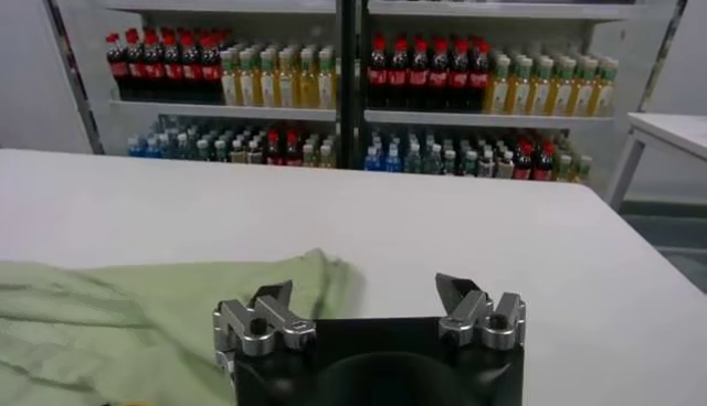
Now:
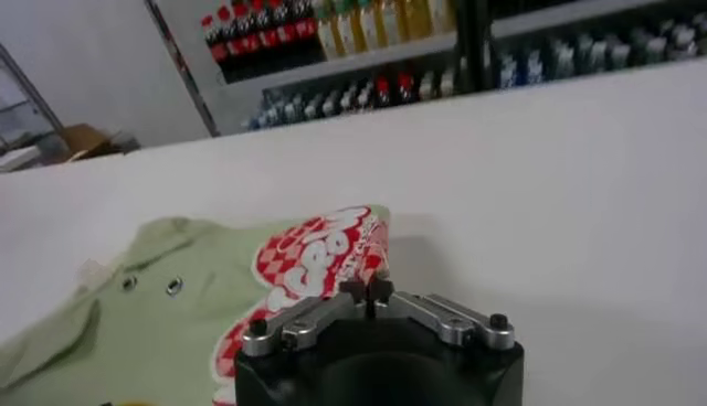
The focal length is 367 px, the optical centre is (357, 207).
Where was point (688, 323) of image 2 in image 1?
[356, 309]
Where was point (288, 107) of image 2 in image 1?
[182, 135]
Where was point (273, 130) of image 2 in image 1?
[156, 160]
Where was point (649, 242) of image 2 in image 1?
[362, 271]
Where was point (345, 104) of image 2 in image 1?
[236, 145]
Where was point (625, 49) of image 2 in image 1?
[453, 152]
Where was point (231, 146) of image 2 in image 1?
[114, 166]
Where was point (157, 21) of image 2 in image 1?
[56, 25]
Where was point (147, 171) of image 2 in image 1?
[19, 172]
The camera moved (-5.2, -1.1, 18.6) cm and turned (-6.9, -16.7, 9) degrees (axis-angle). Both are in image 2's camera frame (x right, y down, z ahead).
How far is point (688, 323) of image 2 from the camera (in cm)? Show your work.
Same point in image 1: (356, 309)
Lens distortion: small
With the camera's turn undone = (356, 309) rotated by (6.9, 16.7, -9) degrees = (477, 257)
Disparity in x = 477 - 688 = -211 px
Pixels from centre = 477 - 357 = 120 px
Depth = (focal length × move right - pixels from centre × move ahead) / disparity = (367 × (-5.2) - 120 × 18.6) / (-211) = (-1908.4 - 2232) / (-211) = -4140.4 / (-211) = 19.6 cm
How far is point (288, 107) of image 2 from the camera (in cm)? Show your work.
Same point in image 1: (182, 135)
Lens distortion: small
With the camera's turn undone = (182, 135) rotated by (6.9, 16.7, -9) degrees = (286, 115)
Disparity in y = 115 - 107 = 8 px, too small to triangulate
Depth ≈ 140.1 cm
